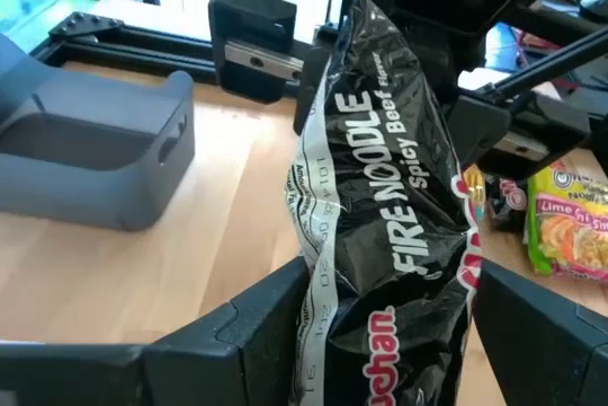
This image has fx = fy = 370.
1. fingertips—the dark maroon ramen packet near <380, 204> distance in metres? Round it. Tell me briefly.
The distance separating the dark maroon ramen packet near <380, 204> from the fingertips is 0.03 m.
